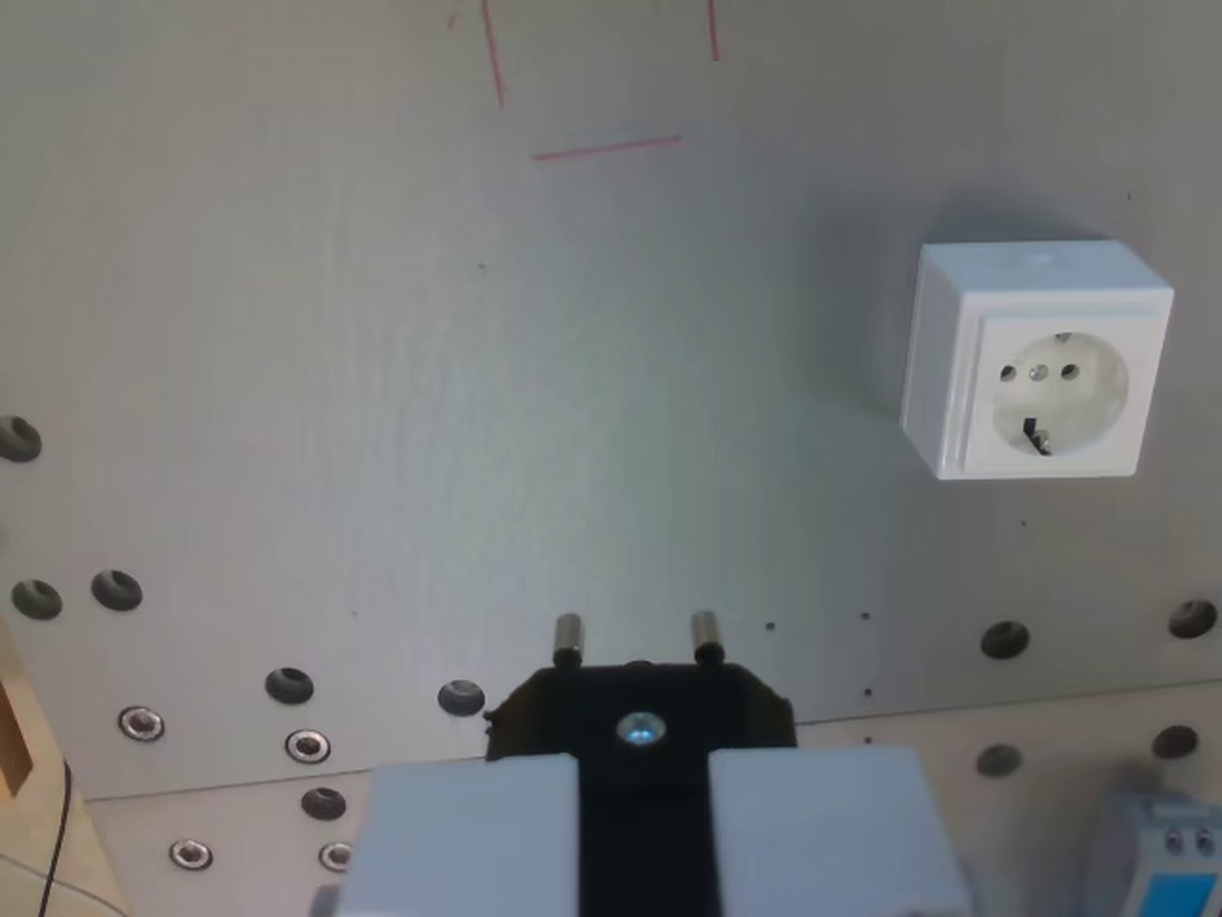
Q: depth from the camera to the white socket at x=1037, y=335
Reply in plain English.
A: The z-distance from the camera to the white socket at x=1037, y=335 is 0.333 meters.
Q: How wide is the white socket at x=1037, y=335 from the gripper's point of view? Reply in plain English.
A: To fit around the white socket at x=1037, y=335, the fingers should spread 0.073 meters.
